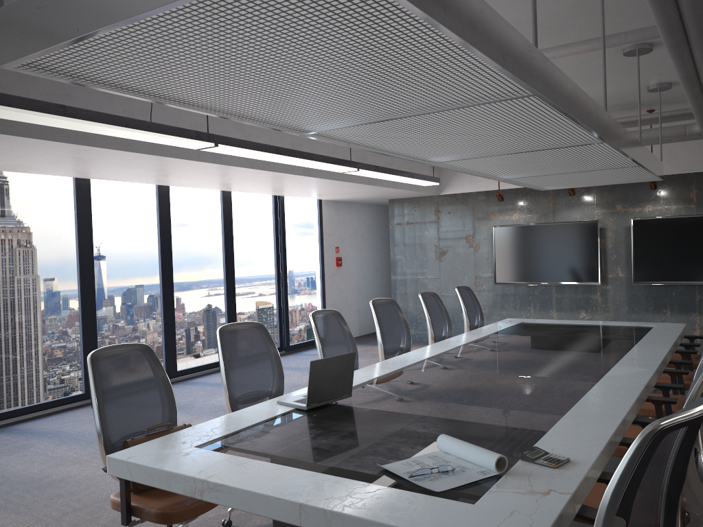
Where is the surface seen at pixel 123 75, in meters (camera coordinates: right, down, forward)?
(-0.86, -0.70, 2.28)

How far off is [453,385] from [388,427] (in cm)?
99

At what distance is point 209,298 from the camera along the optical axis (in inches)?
337

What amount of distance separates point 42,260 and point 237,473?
16.6 feet

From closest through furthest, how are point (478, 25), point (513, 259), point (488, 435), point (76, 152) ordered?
point (478, 25)
point (488, 435)
point (76, 152)
point (513, 259)

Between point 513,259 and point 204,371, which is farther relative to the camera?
point 513,259

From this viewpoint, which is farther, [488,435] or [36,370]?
[36,370]

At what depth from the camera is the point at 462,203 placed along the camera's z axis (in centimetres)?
1022

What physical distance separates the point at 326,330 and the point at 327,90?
2485 mm

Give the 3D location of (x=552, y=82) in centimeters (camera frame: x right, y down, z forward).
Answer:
(96, -86, 289)

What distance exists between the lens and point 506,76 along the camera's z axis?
2.48 meters

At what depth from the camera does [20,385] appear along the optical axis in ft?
20.7

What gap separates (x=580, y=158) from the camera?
4.99 m

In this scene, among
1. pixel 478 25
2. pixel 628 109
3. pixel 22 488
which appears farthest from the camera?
pixel 628 109

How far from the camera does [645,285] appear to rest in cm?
875

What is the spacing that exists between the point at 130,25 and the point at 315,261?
8816 millimetres

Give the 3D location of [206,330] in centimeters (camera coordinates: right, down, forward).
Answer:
(-203, 93, 849)

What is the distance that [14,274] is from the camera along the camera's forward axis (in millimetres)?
6286

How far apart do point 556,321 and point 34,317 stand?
569 cm

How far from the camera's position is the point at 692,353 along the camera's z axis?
530 cm

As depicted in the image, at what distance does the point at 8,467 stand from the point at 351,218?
7.60 m

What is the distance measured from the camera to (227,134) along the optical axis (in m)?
6.17
